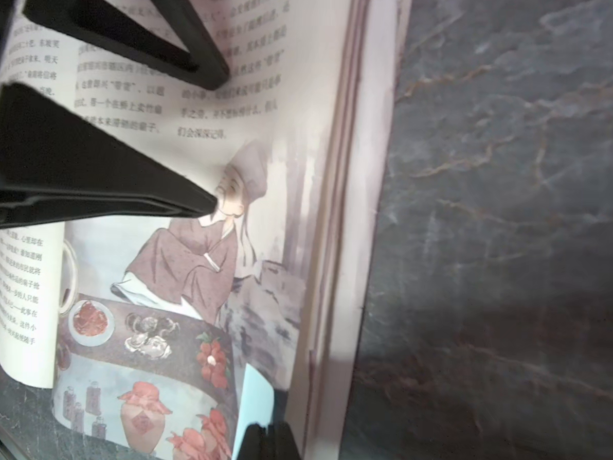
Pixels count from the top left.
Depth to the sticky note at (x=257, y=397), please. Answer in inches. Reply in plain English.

Measured from the camera, the sticky note at (x=257, y=397) is 5.5 inches away.

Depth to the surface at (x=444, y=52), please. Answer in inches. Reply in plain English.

Measured from the camera, the surface at (x=444, y=52) is 4.7 inches away.

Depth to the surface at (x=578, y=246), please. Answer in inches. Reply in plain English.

Measured from the camera, the surface at (x=578, y=246) is 4.0 inches away.

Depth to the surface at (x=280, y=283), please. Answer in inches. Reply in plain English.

Measured from the camera, the surface at (x=280, y=283) is 5.4 inches away.

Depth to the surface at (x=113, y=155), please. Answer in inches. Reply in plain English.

Measured from the camera, the surface at (x=113, y=155) is 3.8 inches away.

